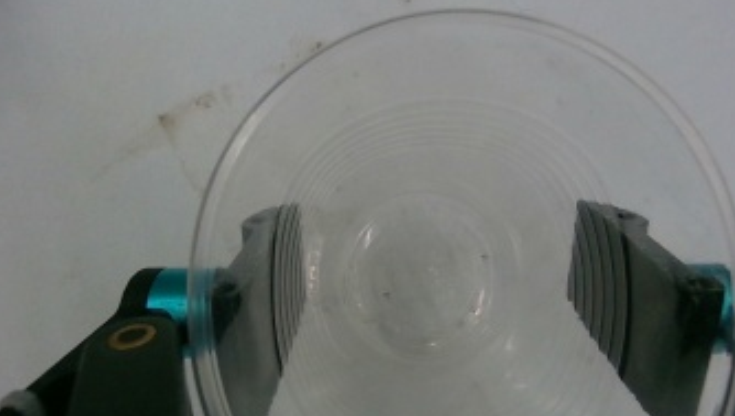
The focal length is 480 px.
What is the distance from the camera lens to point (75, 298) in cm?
16.8

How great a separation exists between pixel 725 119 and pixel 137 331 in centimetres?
22.5

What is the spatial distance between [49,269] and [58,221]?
0.02 meters

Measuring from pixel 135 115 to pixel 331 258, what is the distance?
10.0 cm

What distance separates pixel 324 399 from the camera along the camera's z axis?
150 mm

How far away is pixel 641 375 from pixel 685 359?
1.1 centimetres

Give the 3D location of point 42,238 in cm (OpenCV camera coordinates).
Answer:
(-11.6, 1.1, 17.6)

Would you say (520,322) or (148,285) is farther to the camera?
(520,322)

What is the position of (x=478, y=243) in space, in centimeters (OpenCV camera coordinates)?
(3.7, 1.2, 15.6)

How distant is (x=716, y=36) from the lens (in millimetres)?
205

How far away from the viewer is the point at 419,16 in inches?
8.17

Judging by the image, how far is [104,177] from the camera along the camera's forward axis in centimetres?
18.3

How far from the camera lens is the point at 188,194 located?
18.1cm

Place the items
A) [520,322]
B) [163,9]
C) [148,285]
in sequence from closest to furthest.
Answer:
[148,285] < [520,322] < [163,9]

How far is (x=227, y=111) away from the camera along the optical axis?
193mm

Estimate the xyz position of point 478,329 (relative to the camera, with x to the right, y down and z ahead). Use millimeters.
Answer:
(35, 38, 149)

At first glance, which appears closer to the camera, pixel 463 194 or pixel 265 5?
pixel 463 194

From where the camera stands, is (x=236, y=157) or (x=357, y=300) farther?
(x=236, y=157)

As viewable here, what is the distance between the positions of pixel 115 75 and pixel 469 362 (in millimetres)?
176

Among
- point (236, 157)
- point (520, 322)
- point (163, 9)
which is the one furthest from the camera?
point (163, 9)

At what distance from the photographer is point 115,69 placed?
0.654ft

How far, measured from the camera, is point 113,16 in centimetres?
20.8

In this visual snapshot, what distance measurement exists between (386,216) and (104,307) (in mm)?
102
